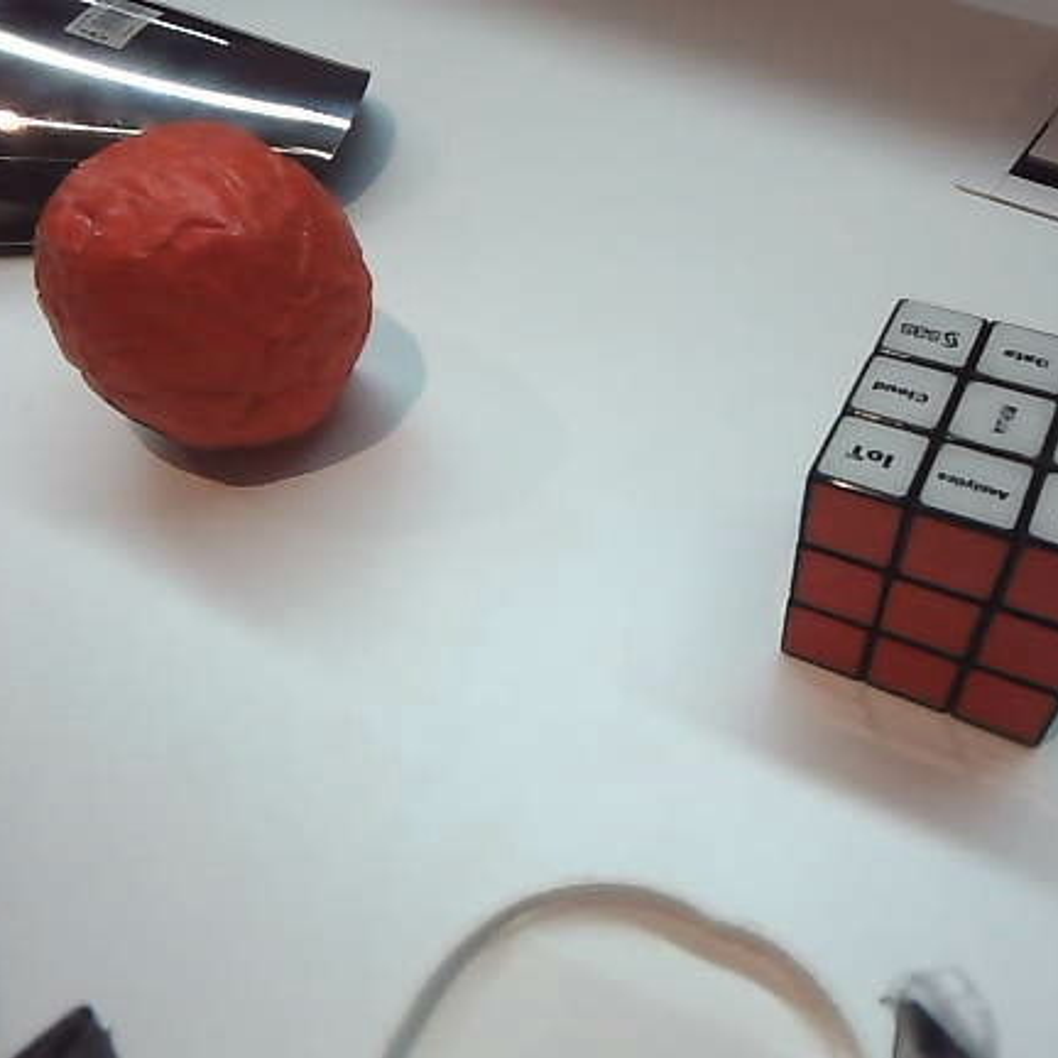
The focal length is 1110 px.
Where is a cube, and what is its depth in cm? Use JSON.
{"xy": [980, 478], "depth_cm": 20.2}
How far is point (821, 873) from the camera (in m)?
0.217
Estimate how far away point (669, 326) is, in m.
0.317
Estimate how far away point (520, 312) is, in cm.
32.2
